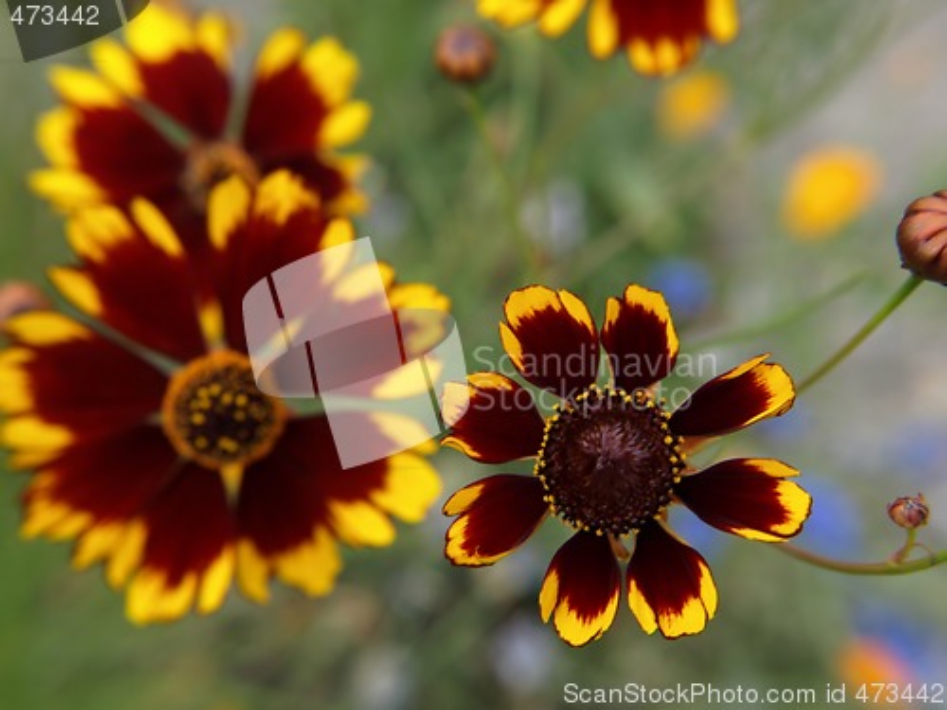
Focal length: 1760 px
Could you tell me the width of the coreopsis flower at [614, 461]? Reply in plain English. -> The coreopsis flower at [614, 461] measures 3 cm across.
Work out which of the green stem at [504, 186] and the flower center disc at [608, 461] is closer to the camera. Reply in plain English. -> Looking at the green stem at [504, 186] and the flower center disc at [608, 461], the camera sits closer to the flower center disc.
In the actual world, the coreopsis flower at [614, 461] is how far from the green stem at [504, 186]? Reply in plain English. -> The actual distance between the coreopsis flower at [614, 461] and the green stem at [504, 186] is close to 4 cm.
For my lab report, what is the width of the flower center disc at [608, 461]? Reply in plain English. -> The real width of the flower center disc at [608, 461] is roughly 1 cm.
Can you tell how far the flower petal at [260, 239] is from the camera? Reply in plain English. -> In this image, the depth of the flower petal at [260, 239] is roughly 14 cm.
